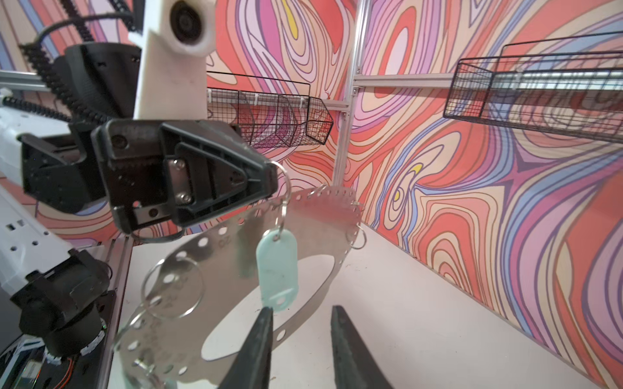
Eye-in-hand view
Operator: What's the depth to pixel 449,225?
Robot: 590 millimeters
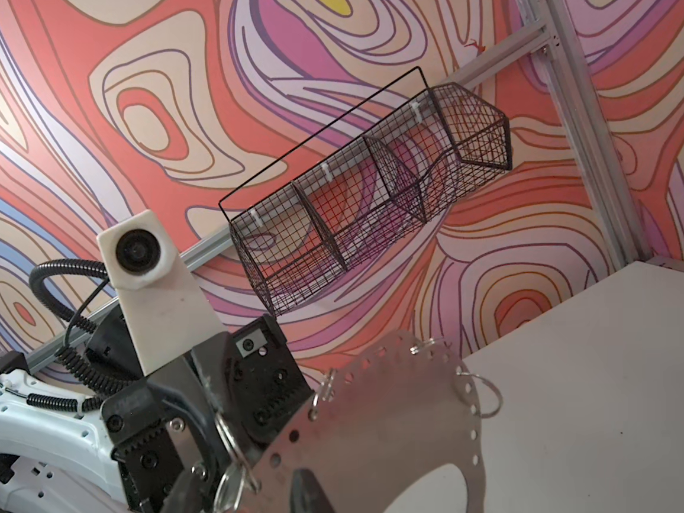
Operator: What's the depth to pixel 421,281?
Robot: 750 millimeters
